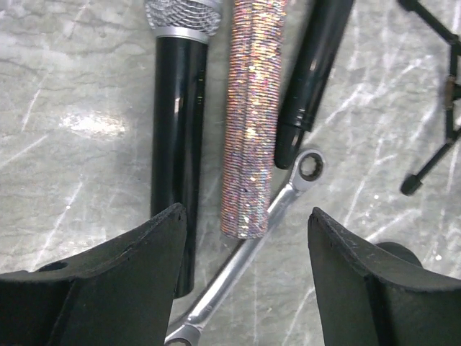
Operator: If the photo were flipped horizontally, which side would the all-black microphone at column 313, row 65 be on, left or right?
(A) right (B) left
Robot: B
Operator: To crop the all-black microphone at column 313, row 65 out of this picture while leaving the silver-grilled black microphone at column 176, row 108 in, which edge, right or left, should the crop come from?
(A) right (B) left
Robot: A
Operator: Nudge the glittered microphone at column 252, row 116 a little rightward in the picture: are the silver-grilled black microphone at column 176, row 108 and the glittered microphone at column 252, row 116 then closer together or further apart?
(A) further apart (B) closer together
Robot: A
